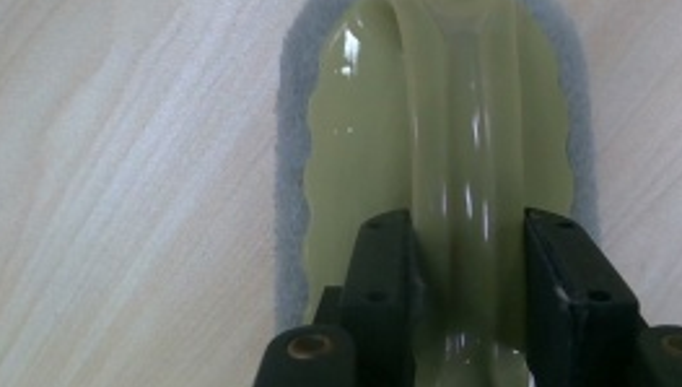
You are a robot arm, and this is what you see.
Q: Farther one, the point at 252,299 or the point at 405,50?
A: the point at 252,299
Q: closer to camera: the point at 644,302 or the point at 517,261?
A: the point at 517,261
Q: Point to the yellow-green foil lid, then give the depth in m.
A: not found
